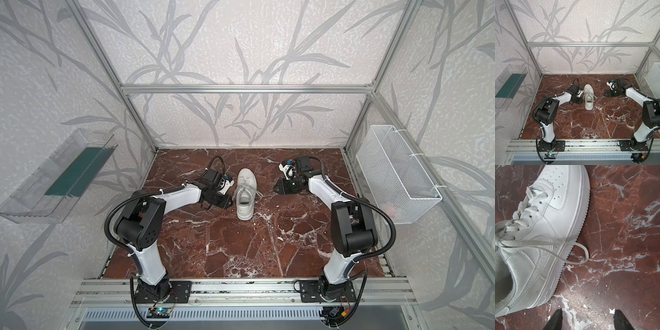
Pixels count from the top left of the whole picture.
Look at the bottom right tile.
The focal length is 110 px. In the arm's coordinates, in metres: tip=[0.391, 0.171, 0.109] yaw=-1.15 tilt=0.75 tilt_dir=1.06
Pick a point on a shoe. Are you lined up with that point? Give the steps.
Shoe: pixel (541, 238)
Where the gripper would land, going straight down: (616, 290)
Error right in the picture ≈ -0.095 m
Error up in the picture ≈ 0.074 m
Picture right, in the arm's axes = (cos(yaw), sin(yaw)) = (cos(-1.15), sin(-1.15)) = (0.408, -0.913)
Picture up, in the arm's axes = (-sin(yaw), cos(yaw)) = (0.913, 0.408)
Move = error right · picture right + error up · picture up = -0.095 · (0.408, -0.913) + 0.074 · (0.913, 0.408) = (0.029, 0.117) m
Target = tip + move = (0.391, 0.171) + (0.029, 0.117) = (0.420, 0.288) m
Distance to move = √(0.029² + 0.117²) = 0.121 m
Lined up (within 0.02 m)? 0.121 ≥ 0.02, so no
